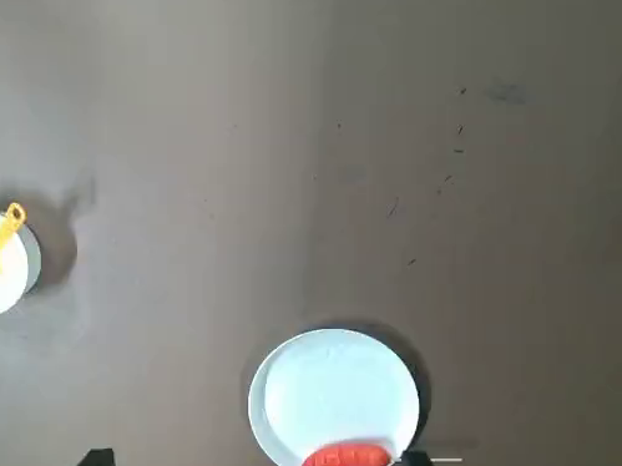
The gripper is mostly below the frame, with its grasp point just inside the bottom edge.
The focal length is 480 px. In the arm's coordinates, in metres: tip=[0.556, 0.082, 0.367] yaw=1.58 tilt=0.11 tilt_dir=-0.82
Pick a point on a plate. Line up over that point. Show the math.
Plate: pixel (333, 391)
Going straight down, the gripper lands at: (310, 272)
Error right in the picture ≈ 0.026 m
Error up in the picture ≈ -0.133 m
Picture right, in the arm's axes = (cos(yaw), sin(yaw)) = (cos(1.58), sin(1.58)) = (-0.009, 1.000)
Picture up, in the arm's axes = (-sin(yaw), cos(yaw)) = (-1.000, -0.009)
Move = error right × picture right + error up × picture up = 0.026 × (-0.009, 1.000) + (-0.133) × (-1.000, -0.009) = (0.133, 0.027) m
Target = tip + move = (0.556, 0.082) + (0.133, 0.027) = (0.689, 0.109) m
Distance to move = √(0.133² + 0.027²) = 0.136 m
Lined up already (within 0.02 m)? 0.136 ≥ 0.02, so no
